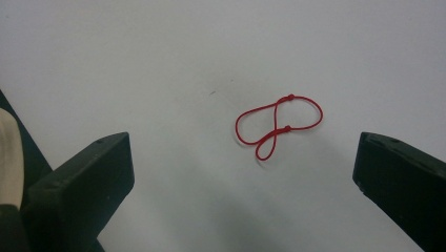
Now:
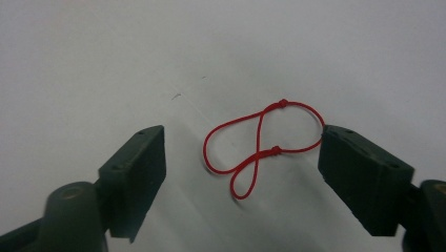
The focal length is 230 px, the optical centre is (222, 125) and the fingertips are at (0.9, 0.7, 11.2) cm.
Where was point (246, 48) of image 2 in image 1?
[262, 60]
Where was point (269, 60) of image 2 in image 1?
[279, 68]
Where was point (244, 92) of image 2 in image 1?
[262, 90]
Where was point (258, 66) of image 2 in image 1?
[271, 72]
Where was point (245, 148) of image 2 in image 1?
[264, 128]
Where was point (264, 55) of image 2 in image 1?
[275, 65]
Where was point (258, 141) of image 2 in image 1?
[275, 122]
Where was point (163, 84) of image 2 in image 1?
[202, 85]
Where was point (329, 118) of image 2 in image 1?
[325, 107]
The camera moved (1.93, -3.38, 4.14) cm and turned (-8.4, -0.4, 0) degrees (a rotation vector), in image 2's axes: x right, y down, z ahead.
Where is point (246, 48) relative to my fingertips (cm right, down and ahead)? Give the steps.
Same point in image 1: (262, 60)
Lens distortion: small
Without the rotation = (262, 60) rotated by (8.4, 0.4, 0) degrees = (266, 22)
Parallax in y = 22 − 48 = -26 px
Pixels from centre = 22 − 125 = -103 px
Depth = (focal length × move down − pixels from centre × move ahead) ÷ parallax = (230 × (-3.38) − (-103) × 4.14) ÷ (-26) = (-777.4 − (-426.42)) ÷ (-26) = -350.98 ÷ (-26) = 13.5 cm
Right of the camera = (x − centre x) × depth ÷ focal length = (246 − 222) × 13.5 ÷ 230 = 1.4 cm
Down from the camera = (y − centre y) × depth ÷ focal length = (48 − 125) × 13.5 ÷ 230 = -4.5 cm
Offset = (right, down, depth) − fingertips = (1.4, -4.5, 13.5) − (0.9, 0.7, 11.2) = (0.5, -5.2, 2.3) cm
Between the fingers? no
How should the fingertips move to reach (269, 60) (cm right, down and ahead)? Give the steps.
Same point in image 1: (279, 68)
Lens distortion: small
Without the rotation = (279, 68) rotated by (8.4, 0.4, 0) degrees = (284, 30)
Parallax in y = 30 − 60 = -30 px
Pixels from centre = 30 − 125 = -95 px
Depth = (focal length × move down − pixels from centre × move ahead) ÷ parallax = (230 × (-3.38) − (-95) × 4.14) ÷ (-30) = (-777.4 − (-393.3)) ÷ (-30) = -384.1 ÷ (-30) = 12.8 cm
Right of the camera = (x − centre x) × depth ÷ focal length = (269 − 222) × 12.8 ÷ 230 = 2.6 cm
Down from the camera = (y − centre y) × depth ÷ focal length = (60 − 125) × 12.8 ÷ 230 = -3.6 cm
Offset = (right, down, depth) − fingertips = (2.6, -3.6, 12.8) − (0.9, 0.7, 11.2) = (1.7, -4.3, 1.6) cm
Between the fingers? no
